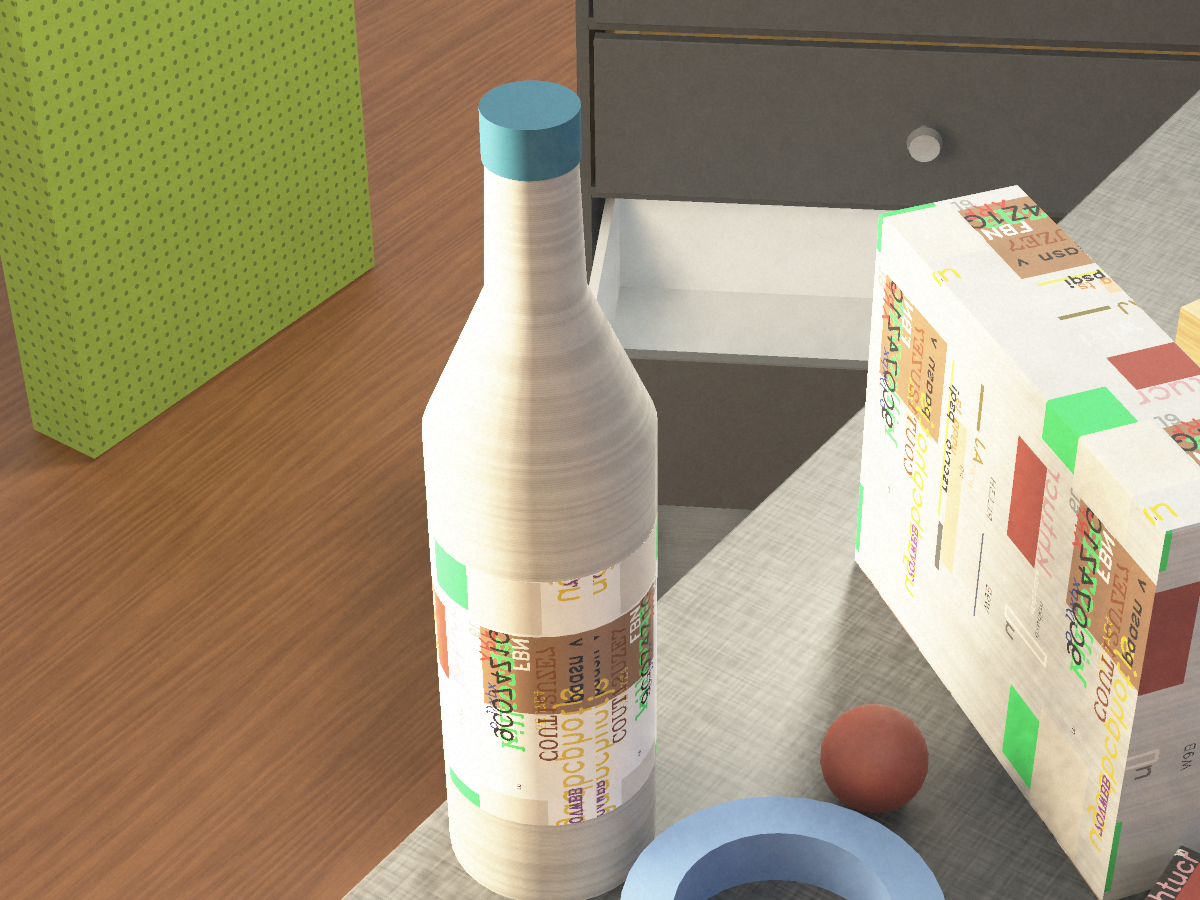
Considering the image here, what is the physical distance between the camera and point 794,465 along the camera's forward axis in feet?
5.96

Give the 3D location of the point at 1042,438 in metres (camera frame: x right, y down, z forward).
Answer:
(0.150, -0.004, 0.807)

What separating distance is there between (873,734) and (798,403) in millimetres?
934

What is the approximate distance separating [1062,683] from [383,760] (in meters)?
1.31

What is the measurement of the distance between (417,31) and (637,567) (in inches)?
98.30

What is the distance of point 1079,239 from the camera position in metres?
1.20

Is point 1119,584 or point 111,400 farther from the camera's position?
point 111,400

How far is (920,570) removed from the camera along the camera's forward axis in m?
0.93

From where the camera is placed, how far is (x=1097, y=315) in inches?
33.00

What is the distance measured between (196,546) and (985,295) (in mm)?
1570

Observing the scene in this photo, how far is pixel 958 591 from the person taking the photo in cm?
90.2

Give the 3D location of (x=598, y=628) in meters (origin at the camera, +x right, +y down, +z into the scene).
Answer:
(0.000, 0.058, 0.774)

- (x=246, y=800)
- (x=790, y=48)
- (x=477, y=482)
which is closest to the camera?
(x=477, y=482)

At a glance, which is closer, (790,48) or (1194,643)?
(1194,643)

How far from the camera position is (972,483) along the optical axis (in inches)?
34.20

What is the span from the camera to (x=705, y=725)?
3.016 feet

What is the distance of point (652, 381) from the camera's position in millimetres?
1783
